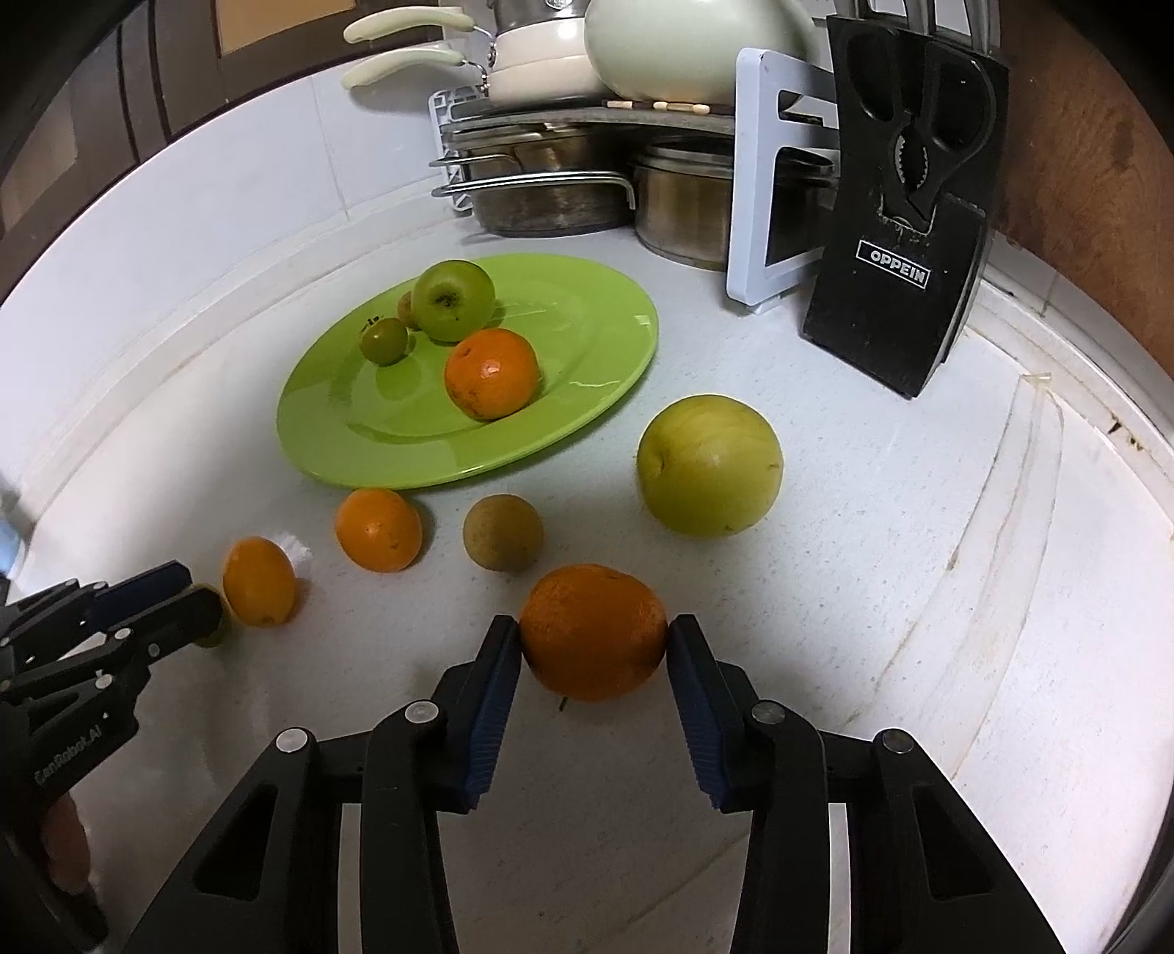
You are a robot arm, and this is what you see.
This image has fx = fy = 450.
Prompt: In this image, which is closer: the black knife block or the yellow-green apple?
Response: the yellow-green apple

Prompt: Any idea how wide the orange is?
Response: 3.8 centimetres

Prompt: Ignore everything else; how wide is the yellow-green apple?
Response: 5.1 centimetres

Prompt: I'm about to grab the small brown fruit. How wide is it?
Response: 2.9 centimetres

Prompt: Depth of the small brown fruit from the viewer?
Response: 14.7 centimetres

